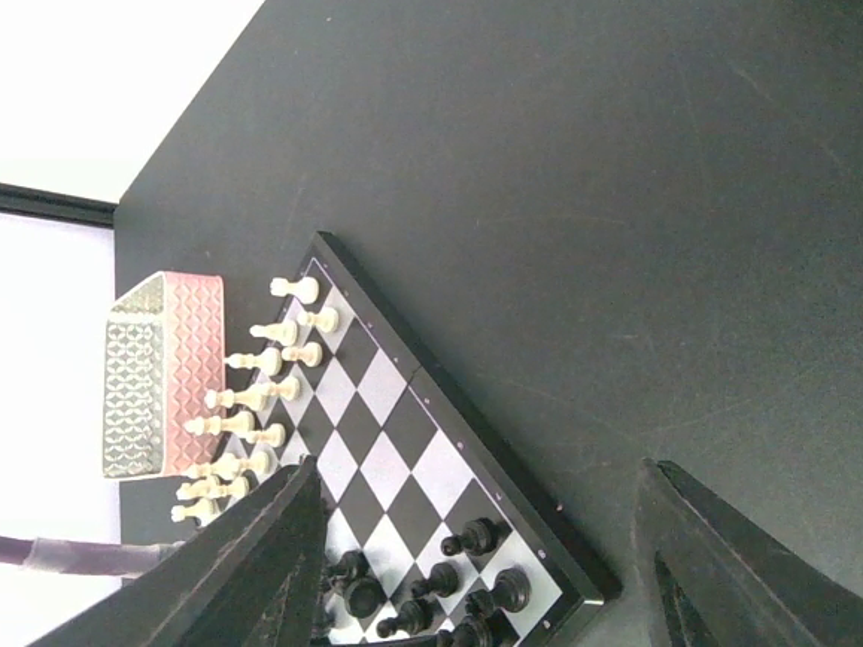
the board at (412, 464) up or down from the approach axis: Down.
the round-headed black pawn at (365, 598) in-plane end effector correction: Left 56 mm and down 210 mm.
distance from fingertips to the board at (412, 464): 221 mm.
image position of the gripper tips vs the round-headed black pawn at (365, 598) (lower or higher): Higher.
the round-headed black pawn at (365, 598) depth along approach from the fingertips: 133 mm.
